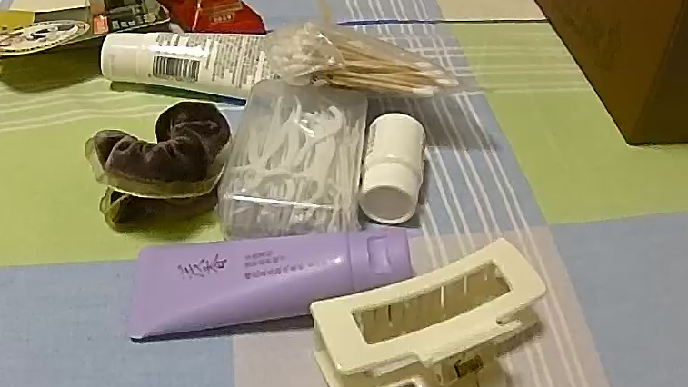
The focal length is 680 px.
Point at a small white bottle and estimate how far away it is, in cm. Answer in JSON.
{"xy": [394, 170], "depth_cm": 28.3}
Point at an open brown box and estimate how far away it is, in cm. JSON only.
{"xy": [679, 32], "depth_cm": 26.5}
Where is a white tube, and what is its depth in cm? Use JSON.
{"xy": [184, 64], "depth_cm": 34.5}
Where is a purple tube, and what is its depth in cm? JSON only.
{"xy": [265, 282], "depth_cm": 25.4}
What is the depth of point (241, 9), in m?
0.387
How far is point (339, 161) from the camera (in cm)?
28.9
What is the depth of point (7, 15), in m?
0.403
